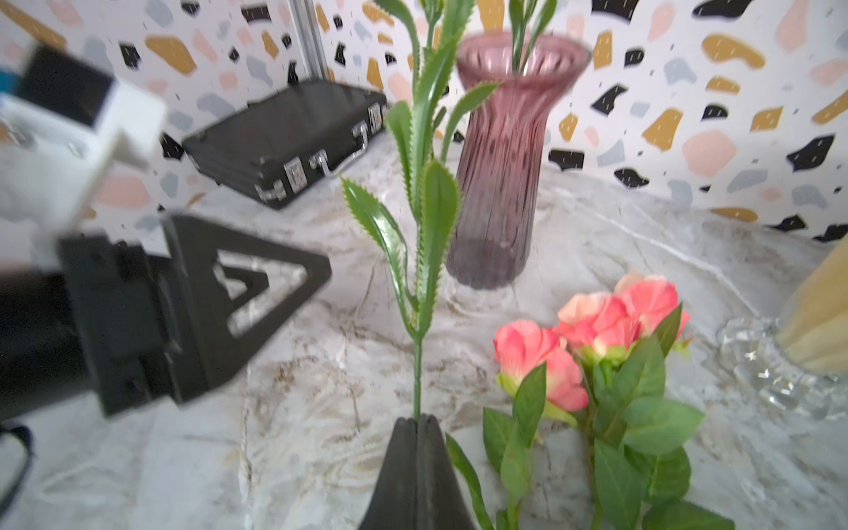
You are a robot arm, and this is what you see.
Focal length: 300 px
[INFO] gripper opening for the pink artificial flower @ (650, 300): 50 millimetres
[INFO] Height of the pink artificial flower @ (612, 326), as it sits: 57 millimetres
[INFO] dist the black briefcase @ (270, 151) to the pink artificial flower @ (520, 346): 416 millimetres
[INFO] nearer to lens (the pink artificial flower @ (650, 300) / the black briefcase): the pink artificial flower
